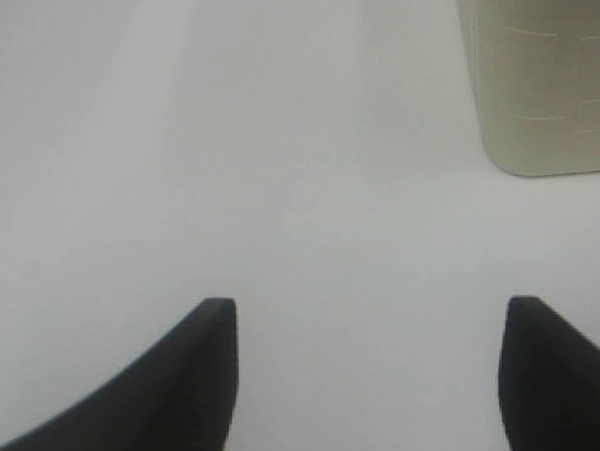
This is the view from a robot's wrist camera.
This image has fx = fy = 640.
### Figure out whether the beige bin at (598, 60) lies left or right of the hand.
Right

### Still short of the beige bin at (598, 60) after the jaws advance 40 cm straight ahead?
No

